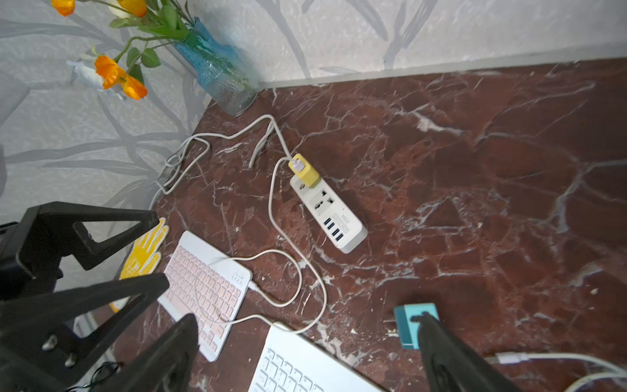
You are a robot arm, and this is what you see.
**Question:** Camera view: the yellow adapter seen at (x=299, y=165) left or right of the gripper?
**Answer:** left

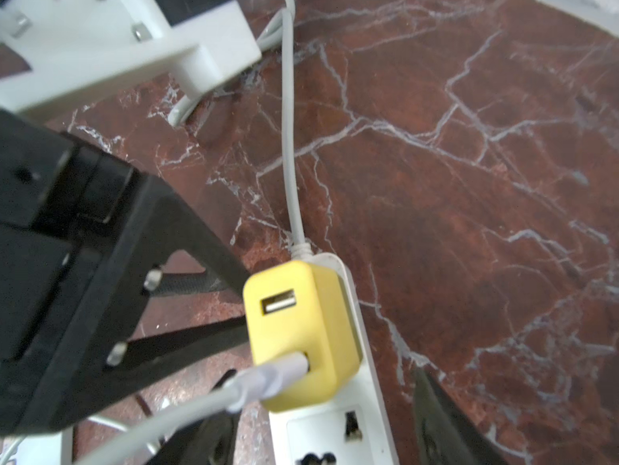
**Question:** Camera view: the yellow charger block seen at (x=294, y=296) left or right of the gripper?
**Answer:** left

